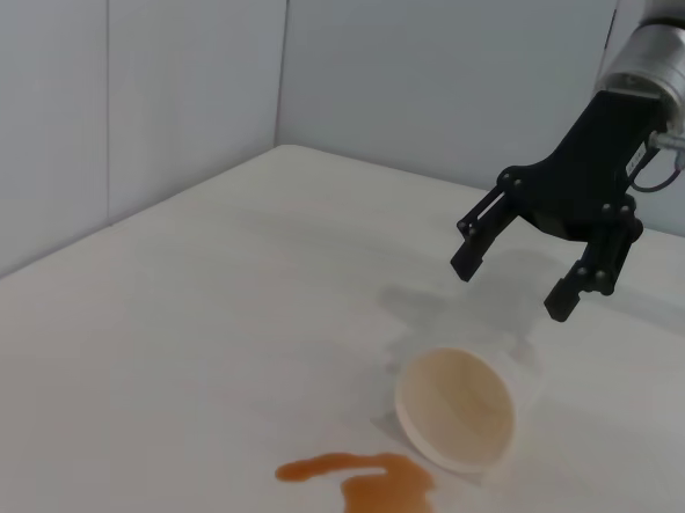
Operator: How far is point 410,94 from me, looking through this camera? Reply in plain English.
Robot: Point 410,94 lies at roughly 0.890m from the camera.
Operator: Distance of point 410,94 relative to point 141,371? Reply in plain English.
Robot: distance from point 141,371 to point 410,94 is roughly 0.567m
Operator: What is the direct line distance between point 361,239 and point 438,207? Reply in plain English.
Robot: The segment joining point 361,239 and point 438,207 has a length of 0.161m.
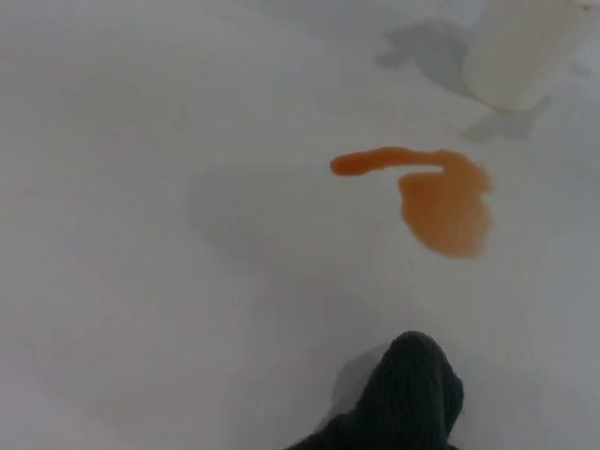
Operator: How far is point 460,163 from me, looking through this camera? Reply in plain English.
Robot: Point 460,163 lies at roughly 0.318m from the camera.
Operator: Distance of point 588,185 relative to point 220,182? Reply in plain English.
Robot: distance from point 220,182 to point 588,185 is roughly 0.208m
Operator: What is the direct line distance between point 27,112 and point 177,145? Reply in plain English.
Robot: The segment joining point 27,112 and point 177,145 has a length of 0.074m.
